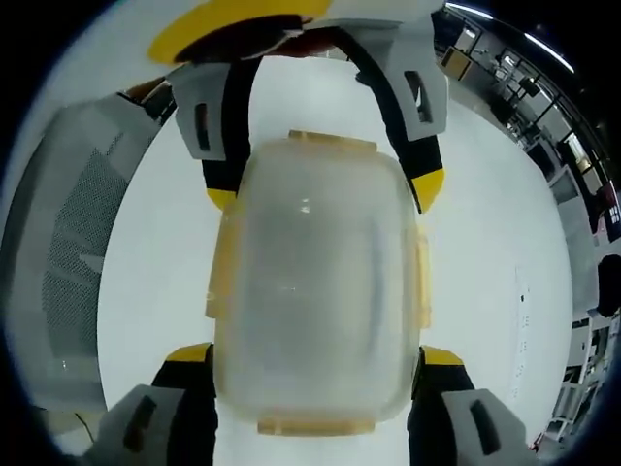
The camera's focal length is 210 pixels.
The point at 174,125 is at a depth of 22.0 cm.
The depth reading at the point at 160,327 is 14.4 cm.
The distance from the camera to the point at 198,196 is 18.6 cm.
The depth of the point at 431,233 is 19.7 cm.
